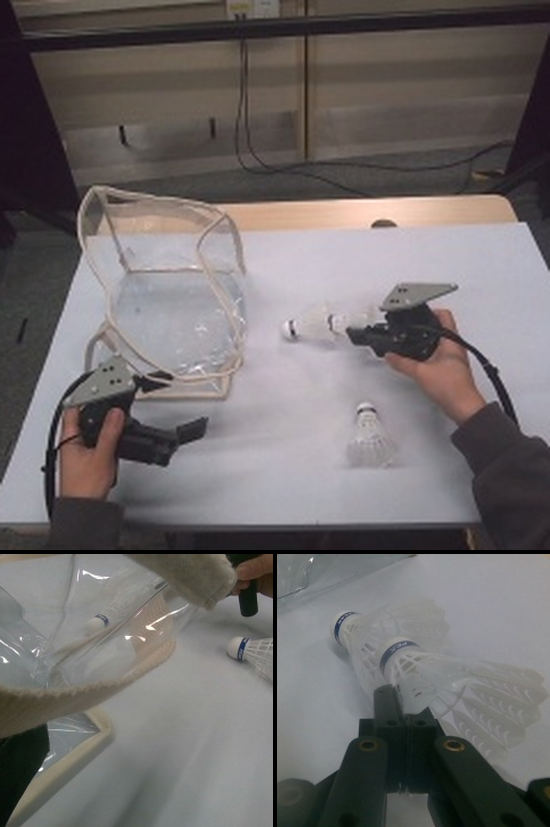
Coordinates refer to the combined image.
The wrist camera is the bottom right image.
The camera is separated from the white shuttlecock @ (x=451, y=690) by 4.8 in.
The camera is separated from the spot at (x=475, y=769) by 2.5 in.
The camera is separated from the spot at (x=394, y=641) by 5.3 in.
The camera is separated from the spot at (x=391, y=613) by 6.3 in.
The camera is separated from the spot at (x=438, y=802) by 2.8 in.
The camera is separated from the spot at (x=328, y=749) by 5.2 in.
